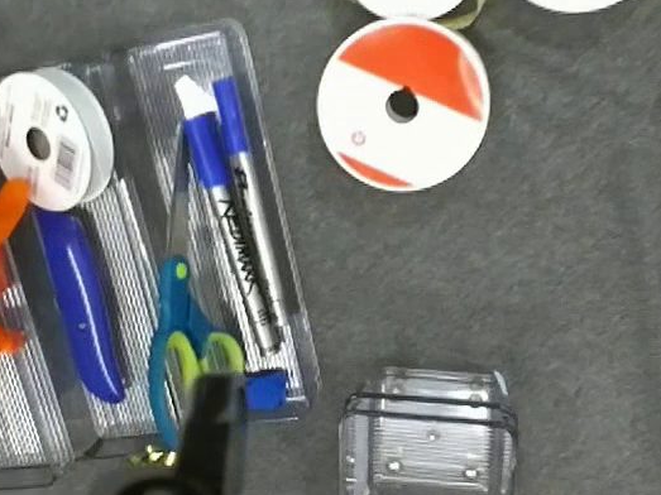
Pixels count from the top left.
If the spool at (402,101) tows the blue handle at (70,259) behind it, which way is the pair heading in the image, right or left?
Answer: right
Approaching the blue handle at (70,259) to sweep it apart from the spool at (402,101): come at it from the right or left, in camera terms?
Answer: right
